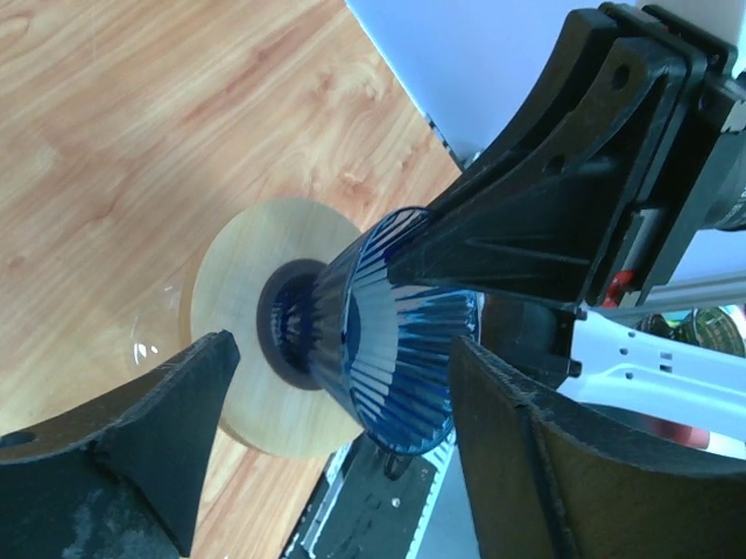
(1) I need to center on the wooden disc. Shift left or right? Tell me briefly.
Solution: Left.
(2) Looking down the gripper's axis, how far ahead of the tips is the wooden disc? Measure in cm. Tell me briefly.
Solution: About 1.0 cm along the axis.
